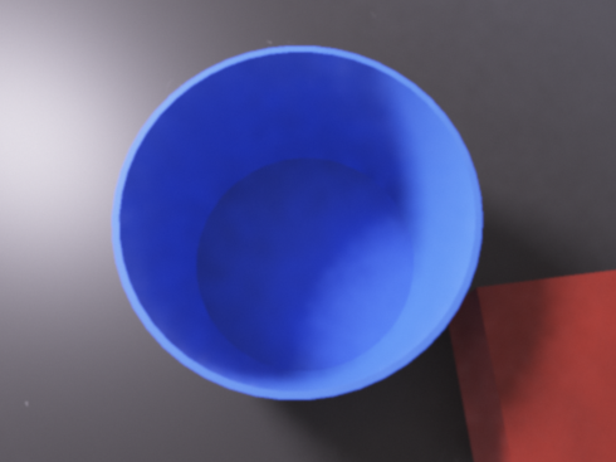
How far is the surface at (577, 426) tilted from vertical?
Around 90°.

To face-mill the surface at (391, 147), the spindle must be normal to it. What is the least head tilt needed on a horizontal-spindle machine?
Around 8°.

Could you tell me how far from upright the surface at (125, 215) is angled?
Around 1°.

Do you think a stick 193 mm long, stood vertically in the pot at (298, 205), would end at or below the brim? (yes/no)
No.

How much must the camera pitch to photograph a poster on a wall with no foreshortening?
Around 74°.

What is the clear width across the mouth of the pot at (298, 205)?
Around 135 mm.

